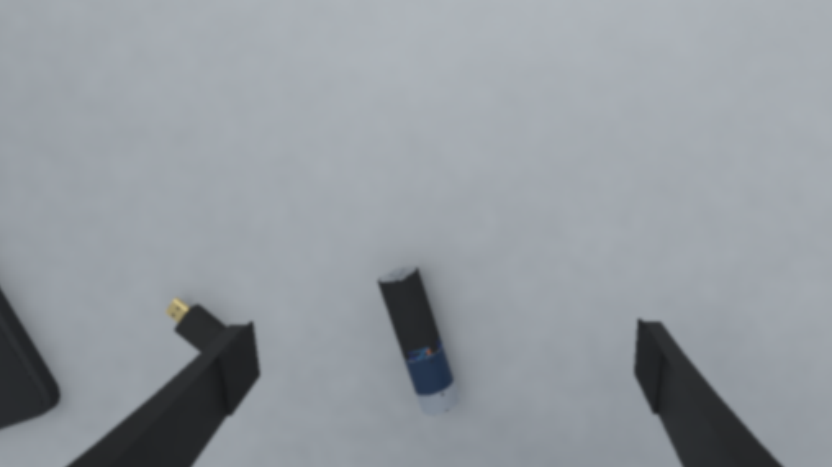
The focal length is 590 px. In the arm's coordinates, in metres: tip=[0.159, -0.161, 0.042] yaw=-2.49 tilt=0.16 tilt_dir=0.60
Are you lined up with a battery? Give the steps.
Battery: pixel (420, 340)
Going straight down, the gripper lands at: (486, 263)
Error right in the picture ≈ -0.020 m
Error up in the picture ≈ -0.023 m
Picture right, in the arm's axes = (cos(yaw), sin(yaw)) = (cos(-2.49), sin(-2.49)) = (-0.795, -0.606)
Picture up, in the arm's axes = (-sin(yaw), cos(yaw)) = (0.606, -0.795)
Move = error right × picture right + error up × picture up = -0.020 × (-0.795, -0.606) + (-0.023) × (0.606, -0.795) = (0.002, 0.030) m
Target = tip + move = (0.159, -0.161) + (0.002, 0.030) = (0.161, -0.131) m
Length of the move = √(0.002² + 0.030²) = 0.030 m
Lined up (within 0.02 m)? 0.030 ≥ 0.02, so no
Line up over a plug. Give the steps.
Plug: pixel (195, 323)
Going straight down, the gripper lands at: (486, 263)
Error right in the picture ≈ -0.106 m
Error up in the picture ≈ -0.026 m
Picture right, in the arm's axes = (cos(yaw), sin(yaw)) = (cos(-2.49), sin(-2.49)) = (-0.795, -0.606)
Picture up, in the arm's axes = (-sin(yaw), cos(yaw)) = (0.606, -0.795)
Move = error right × picture right + error up × picture up = -0.106 × (-0.795, -0.606) + (-0.026) × (0.606, -0.795) = (0.069, 0.085) m
Target = tip + move = (0.159, -0.161) + (0.069, 0.085) = (0.228, -0.076) m
Length of the move = √(0.069² + 0.085²) = 0.109 m
Lined up already (within 0.02 m)? 0.109 ≥ 0.02, so no
